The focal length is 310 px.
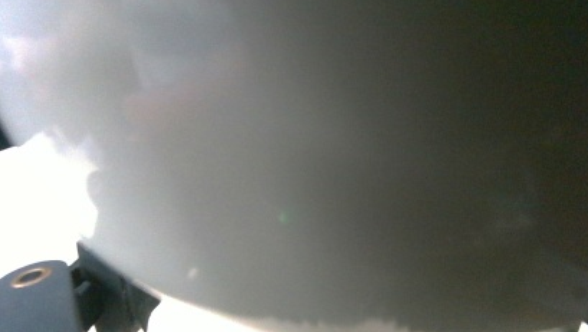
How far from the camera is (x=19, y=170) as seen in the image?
0.41m

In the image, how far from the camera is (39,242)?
11.62 inches

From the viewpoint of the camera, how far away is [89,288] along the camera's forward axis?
0.07 meters

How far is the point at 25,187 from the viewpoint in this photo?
375 mm

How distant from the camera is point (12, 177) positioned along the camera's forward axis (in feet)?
1.29

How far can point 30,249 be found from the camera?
0.939ft
